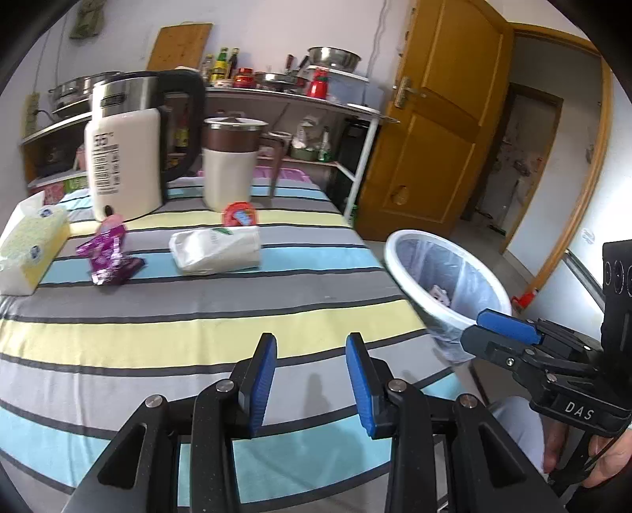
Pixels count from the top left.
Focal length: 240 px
- depth from camera for pixel (143, 193)
[inches] Digits only.
= 10.9
- Does pixel (505, 279) appear closer to the camera than pixel (141, 273) in this picture? Yes or no?
= No.
- If you measured straight from pixel (143, 193) to pixel (141, 273) with a ruler, what would you get in inches? Digits only.
= 5.9
- What is the direct line distance between pixel (402, 160) and pixel (505, 279) in inches? Digits only.
= 57.2
- Is pixel (231, 296) nearer the camera than pixel (390, 110), or is it the reverse?
= pixel (231, 296)
- What's the distance to pixel (402, 160) from the camera position in inches? Digits only.
= 44.9
- Work out how far pixel (417, 279) is from the camera's viewpoint. [inches] Digits only.
= 18.7
